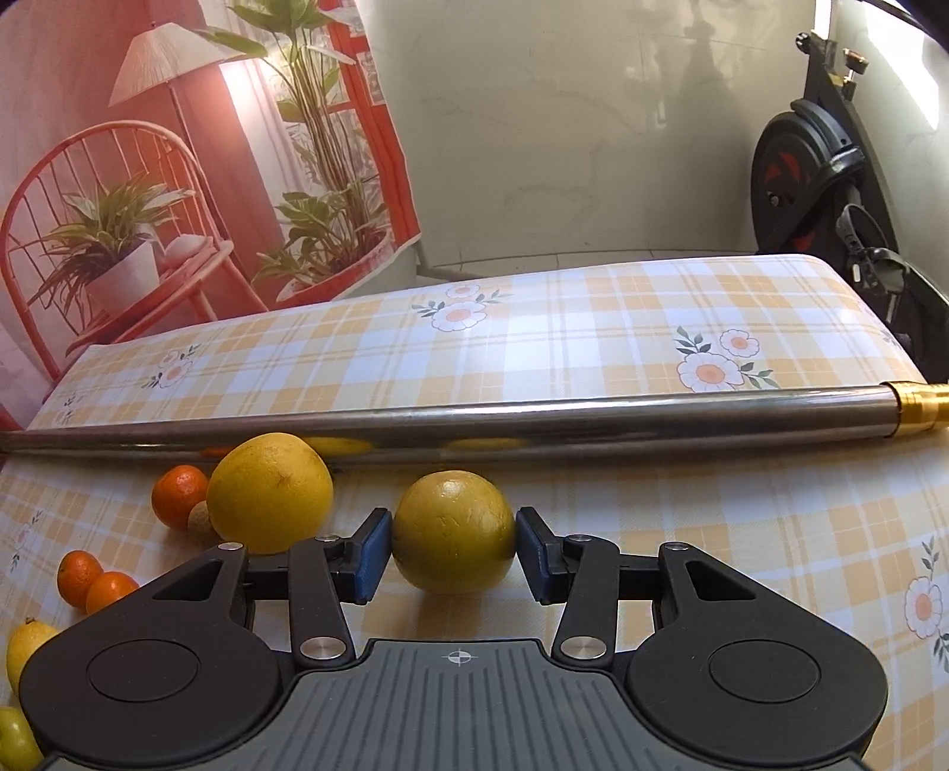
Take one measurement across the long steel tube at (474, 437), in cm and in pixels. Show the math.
Actual size ≈ 2.5 cm
Opposite edges: (473, 405), (476, 459)
Size in pixels = √((476 − 473)² + (459 − 405)²) = 54 px
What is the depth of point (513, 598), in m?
0.166
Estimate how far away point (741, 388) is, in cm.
20.6
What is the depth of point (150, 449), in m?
0.254
